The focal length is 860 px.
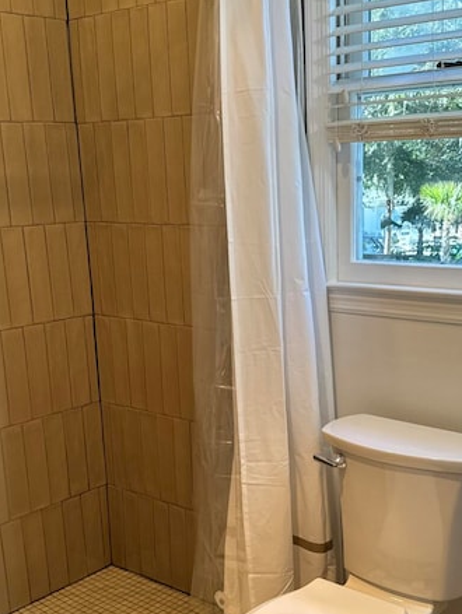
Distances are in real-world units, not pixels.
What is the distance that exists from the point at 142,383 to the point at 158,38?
1055 mm

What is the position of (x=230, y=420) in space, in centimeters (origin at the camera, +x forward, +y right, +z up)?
(221, 0, -29)

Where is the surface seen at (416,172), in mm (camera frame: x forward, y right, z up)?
(2130, 457, 328)

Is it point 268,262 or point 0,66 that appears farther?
point 0,66

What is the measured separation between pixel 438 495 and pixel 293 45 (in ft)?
3.84

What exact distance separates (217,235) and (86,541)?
53.3 inches

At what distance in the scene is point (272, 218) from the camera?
6.92 ft

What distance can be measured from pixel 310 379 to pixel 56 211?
1.09 m

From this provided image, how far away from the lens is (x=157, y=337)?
2.75m

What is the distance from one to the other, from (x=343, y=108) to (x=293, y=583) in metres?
1.25

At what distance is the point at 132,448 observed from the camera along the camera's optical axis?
290 centimetres

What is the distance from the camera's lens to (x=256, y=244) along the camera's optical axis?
6.92ft

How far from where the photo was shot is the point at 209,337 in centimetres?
221

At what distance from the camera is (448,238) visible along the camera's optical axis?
2.09 meters

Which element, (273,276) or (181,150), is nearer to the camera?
(273,276)

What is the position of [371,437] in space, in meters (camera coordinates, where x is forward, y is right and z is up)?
(2.01, 0.33, -0.31)

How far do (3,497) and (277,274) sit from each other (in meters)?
1.22

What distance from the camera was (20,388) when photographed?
2.75 meters

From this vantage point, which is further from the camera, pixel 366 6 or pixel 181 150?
pixel 181 150

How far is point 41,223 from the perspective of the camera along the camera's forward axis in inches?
109

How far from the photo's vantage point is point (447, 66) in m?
2.01
